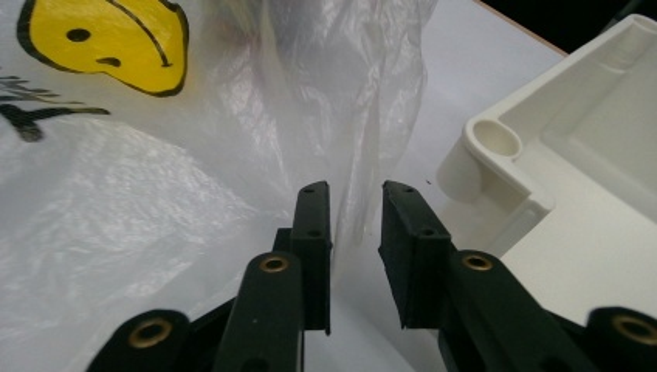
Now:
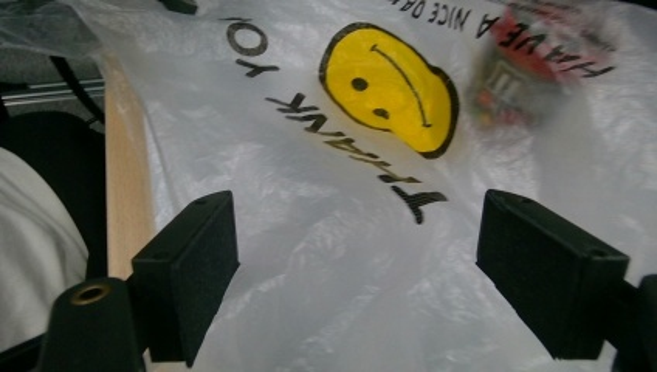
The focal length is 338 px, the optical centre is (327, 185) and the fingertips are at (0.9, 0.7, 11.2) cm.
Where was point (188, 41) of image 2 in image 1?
out of view
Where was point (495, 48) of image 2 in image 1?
out of view
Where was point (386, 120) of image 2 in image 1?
[116, 67]
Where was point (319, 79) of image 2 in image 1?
[16, 32]
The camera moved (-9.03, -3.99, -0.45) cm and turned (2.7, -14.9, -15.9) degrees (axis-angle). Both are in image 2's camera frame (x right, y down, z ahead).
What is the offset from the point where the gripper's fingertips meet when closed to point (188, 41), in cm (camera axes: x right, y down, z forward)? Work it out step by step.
Same point in image 1: out of view, so can't triangulate
Depth by eye ≈ 24.4 cm
Right of the camera ≈ -10.2 cm
Down from the camera ≈ -10.5 cm
From the fingertips = (right, down, depth) - fingertips = (-10.2, -10.5, 24.4) - (0.9, 0.7, 11.2) = (-11.1, -11.2, 13.2) cm
Between the fingers? no
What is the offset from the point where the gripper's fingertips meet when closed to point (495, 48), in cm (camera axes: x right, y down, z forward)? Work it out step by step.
Same point in image 1: out of view, so can't triangulate
Depth by eye ≈ 20.7 cm
Right of the camera = (x - centre x) · depth / focal length = (495 - 327) · 20.7 / 338 = 10.3 cm
Down from the camera = (y - centre y) · depth / focal length = (48 - 185) · 20.7 / 338 = -8.4 cm
From the fingertips = (right, down, depth) - fingertips = (10.3, -8.4, 20.7) - (0.9, 0.7, 11.2) = (9.4, -9.1, 9.5) cm
Between the fingers? no
